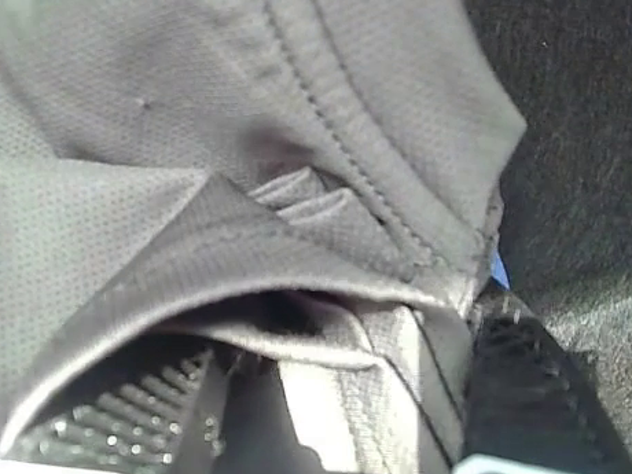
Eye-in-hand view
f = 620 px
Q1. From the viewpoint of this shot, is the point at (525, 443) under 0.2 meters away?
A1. yes

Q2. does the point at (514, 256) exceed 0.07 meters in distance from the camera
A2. yes

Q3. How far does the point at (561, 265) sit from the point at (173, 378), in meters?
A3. Estimated: 0.113 meters.

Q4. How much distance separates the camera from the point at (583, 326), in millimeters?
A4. Somewhere near 181 millimeters.

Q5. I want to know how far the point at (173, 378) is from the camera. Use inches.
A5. The depth is 4.6 inches.

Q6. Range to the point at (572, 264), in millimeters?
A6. The point at (572, 264) sits about 178 millimeters away.

